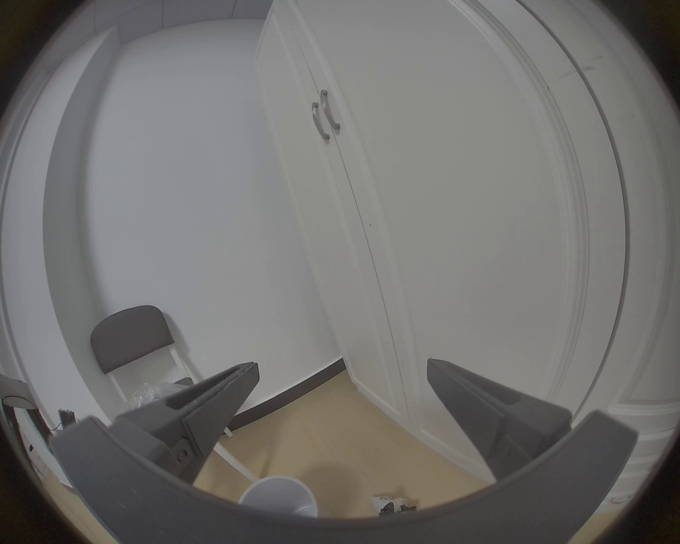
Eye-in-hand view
how far apart the spot at pixel <231, 342> and the spot at pixel <410, 302>
Use cm. -> 82.0 centimetres.
What is the Euclidean distance between the spot at pixel <353, 258> and the spot at pixel <262, 253> in cm? -> 56.3 centimetres.
please estimate depth for the spot at pixel <262, 253>
Use cm. -> 83.1 centimetres.
I'd like to know the distance between the spot at pixel <381, 326> and the spot at pixel <394, 261>. Use cm. -> 19.6 centimetres.
